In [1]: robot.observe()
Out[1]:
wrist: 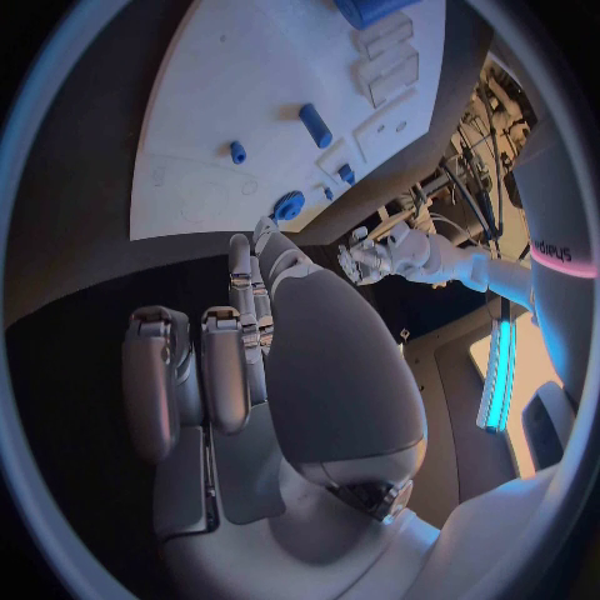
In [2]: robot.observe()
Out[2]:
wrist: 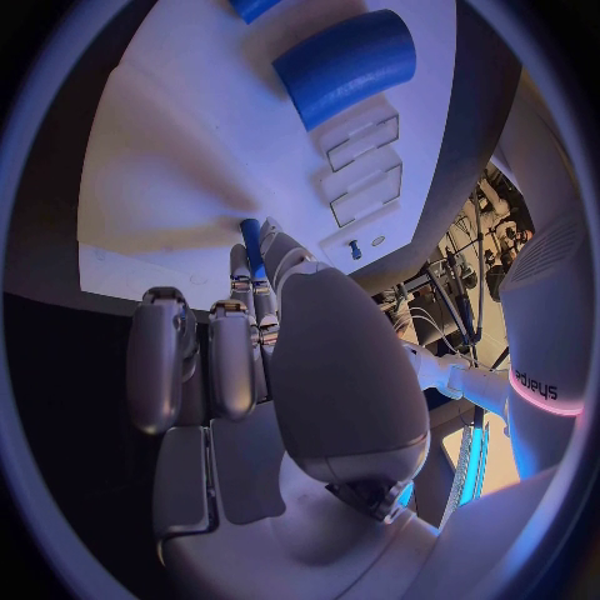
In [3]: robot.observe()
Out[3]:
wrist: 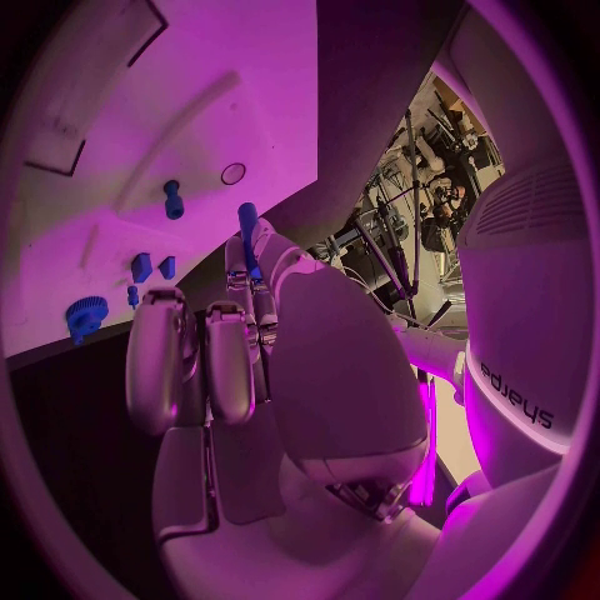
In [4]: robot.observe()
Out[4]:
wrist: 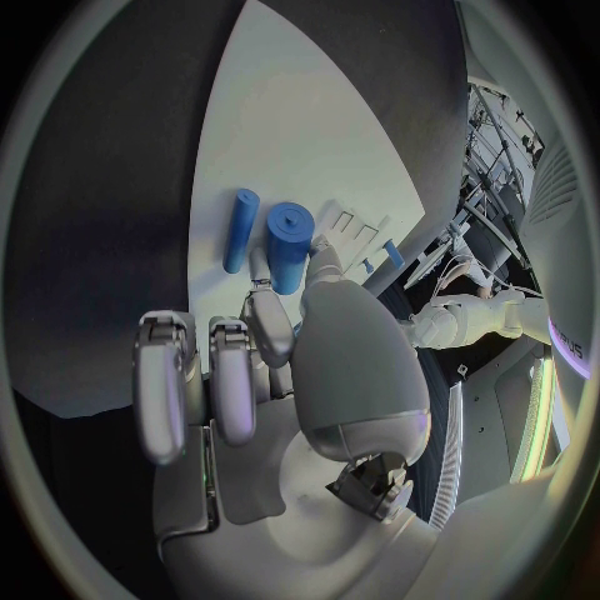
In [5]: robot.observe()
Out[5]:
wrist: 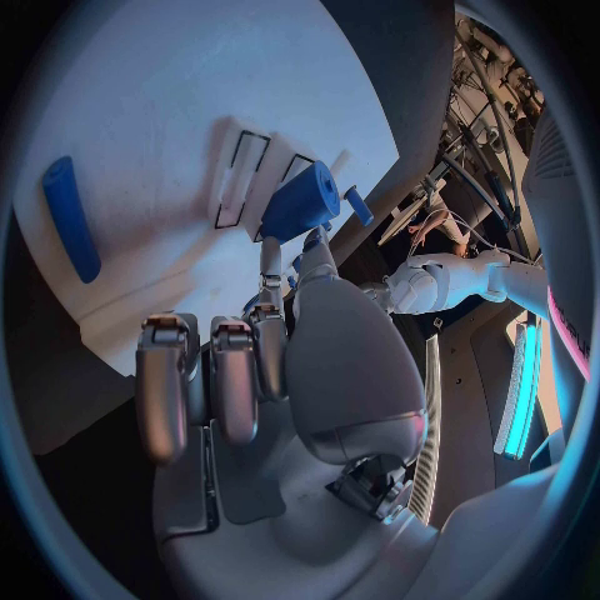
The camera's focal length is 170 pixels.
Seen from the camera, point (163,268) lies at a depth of 10 cm.
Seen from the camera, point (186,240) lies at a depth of 10 cm.
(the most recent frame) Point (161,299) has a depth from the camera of 13 cm.
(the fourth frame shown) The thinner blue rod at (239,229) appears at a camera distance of 10 cm.
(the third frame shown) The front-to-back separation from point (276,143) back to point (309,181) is 9 cm.
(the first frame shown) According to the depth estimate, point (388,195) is 55 cm from the camera.
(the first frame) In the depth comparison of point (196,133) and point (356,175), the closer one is point (196,133).
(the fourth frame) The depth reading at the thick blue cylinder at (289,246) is 10 cm.
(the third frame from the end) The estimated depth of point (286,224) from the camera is 32 cm.
